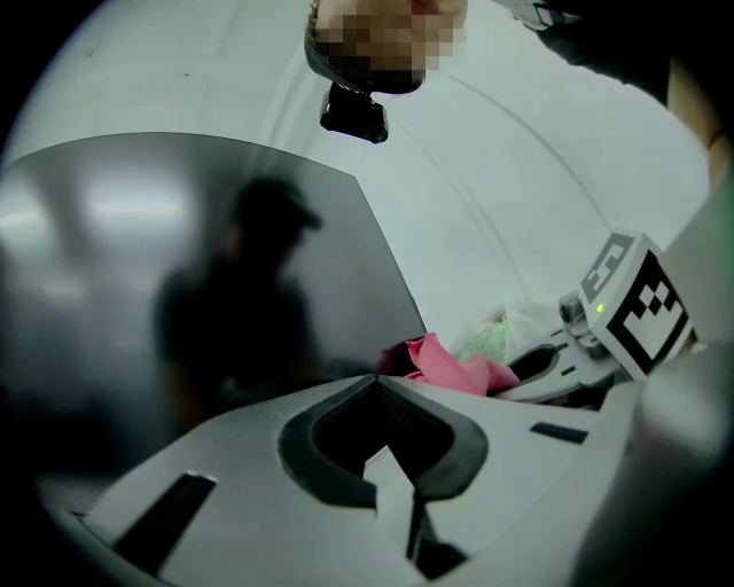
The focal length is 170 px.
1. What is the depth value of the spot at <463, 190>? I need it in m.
Looks like 0.482 m.
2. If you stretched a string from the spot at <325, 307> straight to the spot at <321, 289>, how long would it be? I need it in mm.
approx 15 mm
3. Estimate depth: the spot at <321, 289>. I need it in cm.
It's about 13.6 cm away.
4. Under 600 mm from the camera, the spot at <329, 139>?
No.
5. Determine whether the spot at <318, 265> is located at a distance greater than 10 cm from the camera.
Yes.
